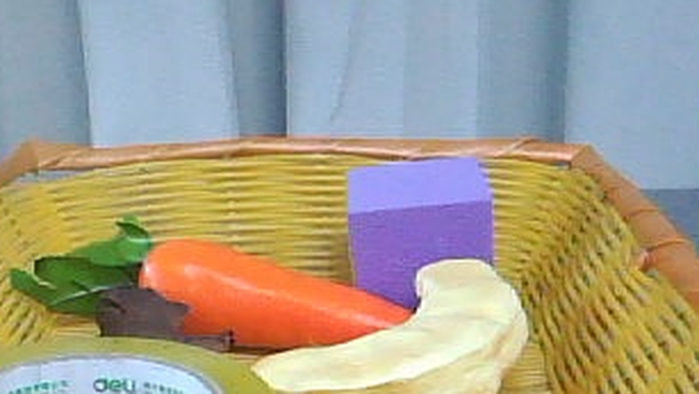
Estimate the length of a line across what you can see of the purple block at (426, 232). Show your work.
Real size ≈ 5.7 cm
Opposite edges: (348, 238), (492, 228)
Apparent size = √((492 − 348)² + (238 − 228)²) = 144 px
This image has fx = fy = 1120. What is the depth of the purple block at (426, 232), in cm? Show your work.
Distance from the camera = focal length × real size / apparent size = 1120 × 5.7 / 144 = 44.3 cm
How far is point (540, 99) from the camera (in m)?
0.716
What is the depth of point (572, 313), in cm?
44.6
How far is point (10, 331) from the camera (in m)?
0.449
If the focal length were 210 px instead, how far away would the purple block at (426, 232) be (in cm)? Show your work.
Distance from the camera = focal length × real size / apparent size = 210 × 5.7 / 144 = 8.3 cm
